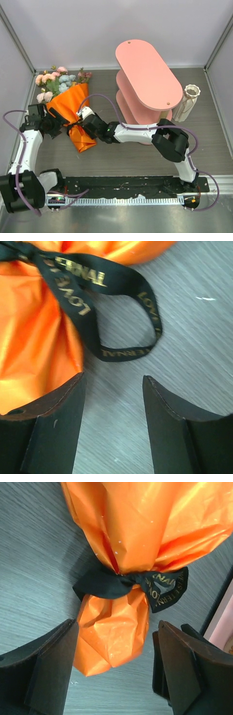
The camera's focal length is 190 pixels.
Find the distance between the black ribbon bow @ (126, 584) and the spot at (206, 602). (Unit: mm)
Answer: Roughly 265 mm in a straight line.
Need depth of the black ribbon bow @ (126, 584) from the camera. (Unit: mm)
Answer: The black ribbon bow @ (126, 584) sits about 190 mm away.
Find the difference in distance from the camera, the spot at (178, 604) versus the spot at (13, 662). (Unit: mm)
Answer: About 272 mm.
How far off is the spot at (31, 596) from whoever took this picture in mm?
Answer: It's 205 mm away.
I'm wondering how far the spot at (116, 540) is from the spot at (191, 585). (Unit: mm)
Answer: Just about 219 mm.
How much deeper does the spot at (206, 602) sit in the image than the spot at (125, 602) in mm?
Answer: 187 mm behind.
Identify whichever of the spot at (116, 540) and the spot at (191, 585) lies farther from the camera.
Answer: The farther one is the spot at (191, 585).
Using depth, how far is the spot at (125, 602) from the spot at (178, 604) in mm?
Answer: About 175 mm apart.
